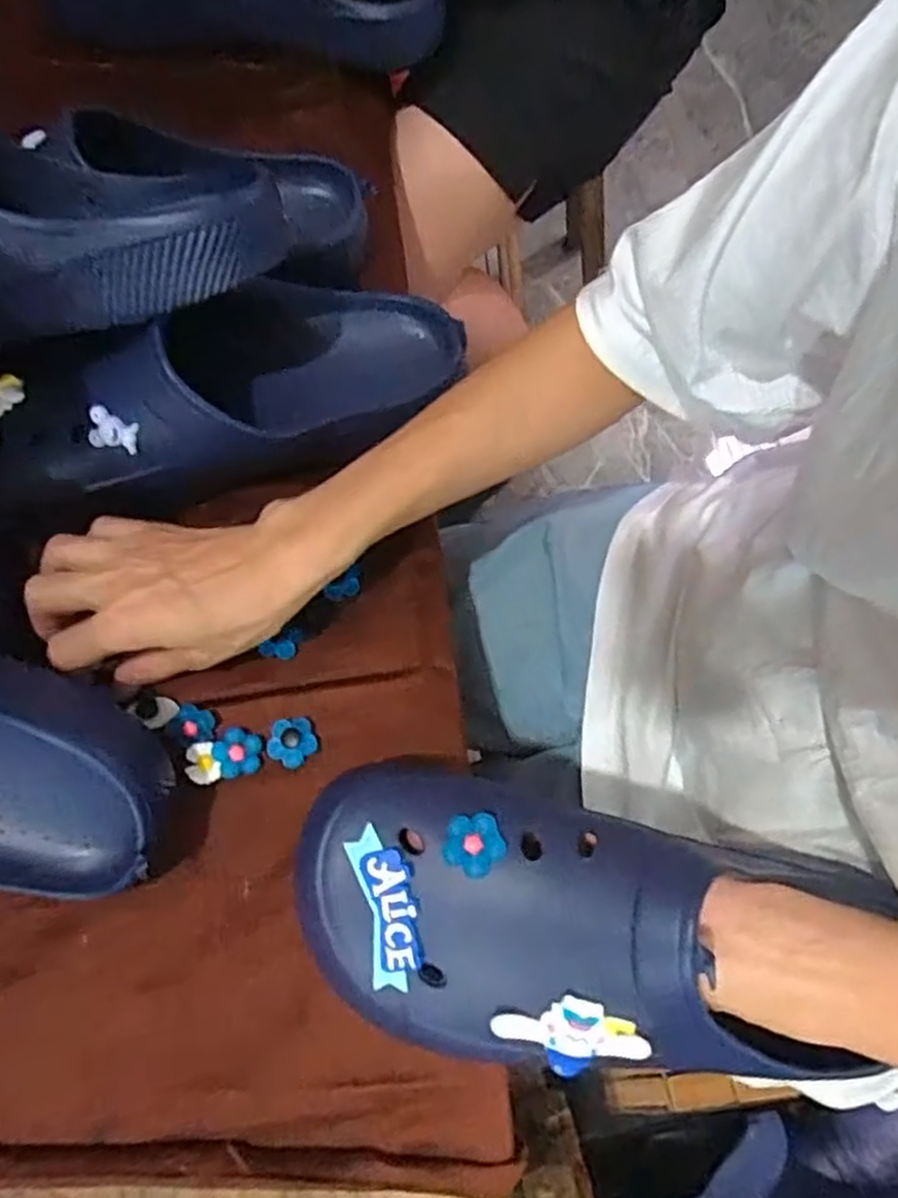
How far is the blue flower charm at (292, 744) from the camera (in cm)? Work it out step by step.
Endpoints: (265, 743), (319, 743)
True size ≈ 2.8 cm
Apparent size = 319 - 265 = 54 px
Focal length ≈ 740 px
Depth = focal length · true size / apparent size = 740 · 2.8 / 54 = 38.4 cm
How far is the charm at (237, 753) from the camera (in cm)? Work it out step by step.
Endpoints: (236, 727), (236, 779)
True size ≈ 2.7 cm
Apparent size = 779 - 727 = 52 px
Depth = focal length · true size / apparent size = 740 · 2.7 / 52 = 38.4 cm
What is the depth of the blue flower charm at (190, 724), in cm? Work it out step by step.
Endpoints: (170, 724), (218, 724)
True size ≈ 2.5 cm
Apparent size = 218 - 170 = 48 px
Depth = focal length · true size / apparent size = 740 · 2.5 / 48 = 38.5 cm
